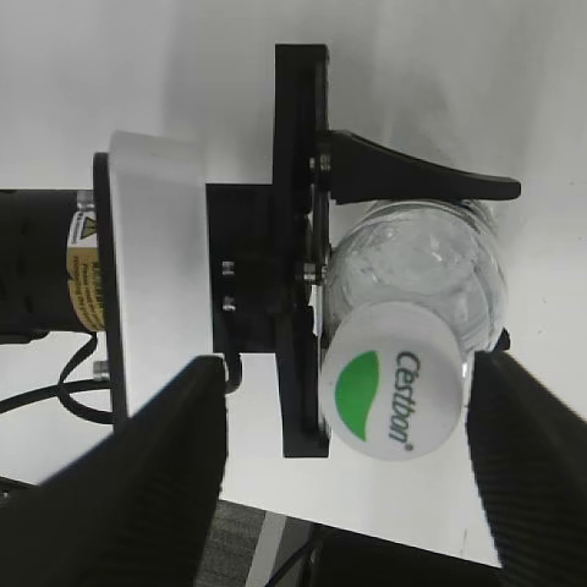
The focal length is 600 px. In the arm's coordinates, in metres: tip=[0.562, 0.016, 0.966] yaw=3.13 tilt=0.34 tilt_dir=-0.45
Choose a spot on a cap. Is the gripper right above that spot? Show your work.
Cap: at (391, 391)
Going straight down, the gripper lands at: (362, 376)
Error right in the image ≈ 0.007 m
Error up in the image ≈ -0.002 m
Image right, in the arm's axes = (cos(yaw), sin(yaw)) = (cos(3.13), sin(3.13)) = (-1.000, 0.012)
Image up, in the arm's axes = (-sin(yaw), cos(yaw)) = (-0.012, -1.000)
Move = error right × image right + error up × image up = 0.007 × (-1.000, 0.012) + (-0.002) × (-0.012, -1.000) = (-0.007, 0.002) m
Goal = tip + move = (0.562, 0.016) + (-0.007, 0.002) = (0.555, 0.018) m
Length of the move = √((-0.007)² + 0.002²) = 0.007 m
Lined up (within 0.02 m)? 0.007 < 0.02, so yes
